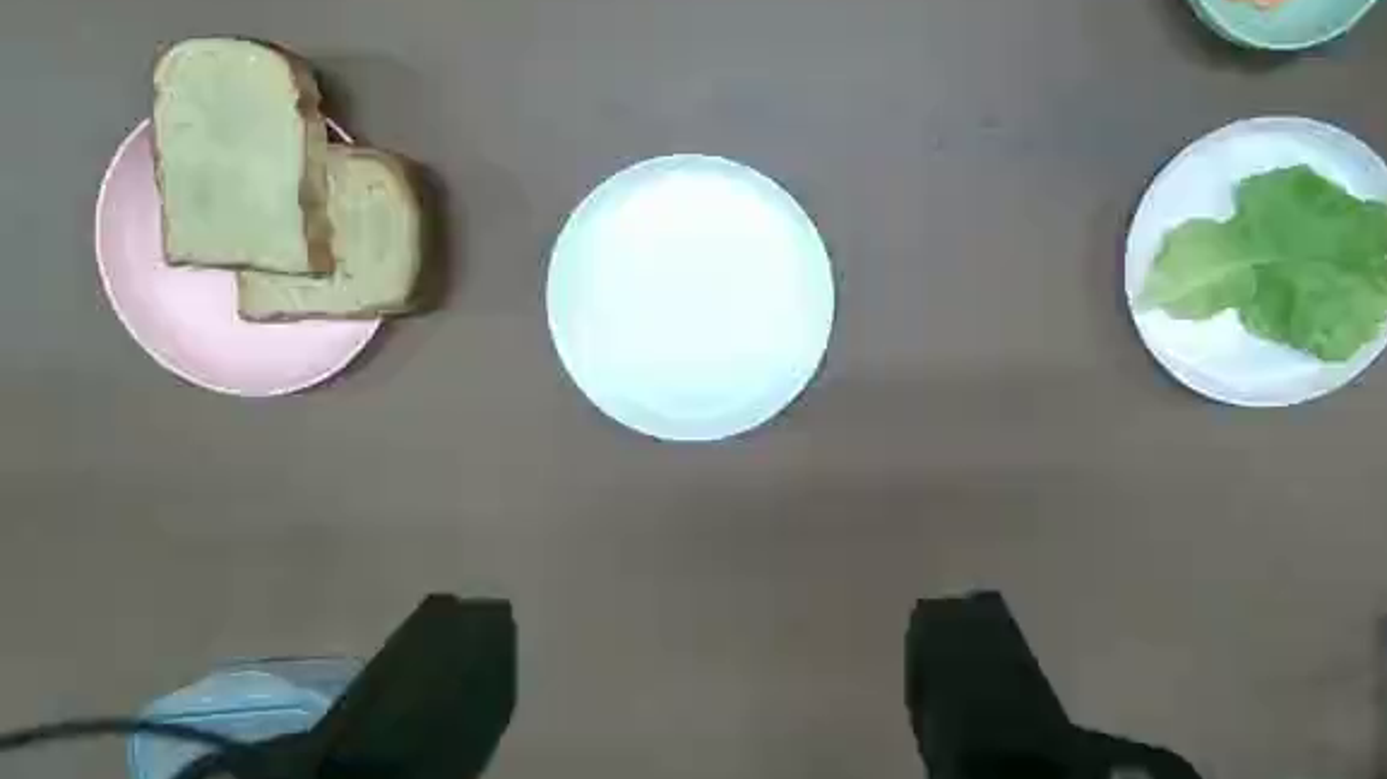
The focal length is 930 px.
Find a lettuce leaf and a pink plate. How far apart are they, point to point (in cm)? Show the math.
Lettuce leaf: at (1287, 253), depth ≈ 58.9 cm
Pink plate: at (145, 313), depth ≈ 60.7 cm
Difference in the image plane ≈ 74.2 cm
Depth difference = 60.7 − 58.9 = 1.8 cm
Distance = √(difference in the image plane² + depth difference²) = √(74.2² + 1.8²) = 74.2 cm
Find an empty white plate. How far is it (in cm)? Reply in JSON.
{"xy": [691, 299], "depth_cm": 61.1}
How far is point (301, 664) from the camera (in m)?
0.656
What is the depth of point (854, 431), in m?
0.626
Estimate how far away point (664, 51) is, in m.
0.600
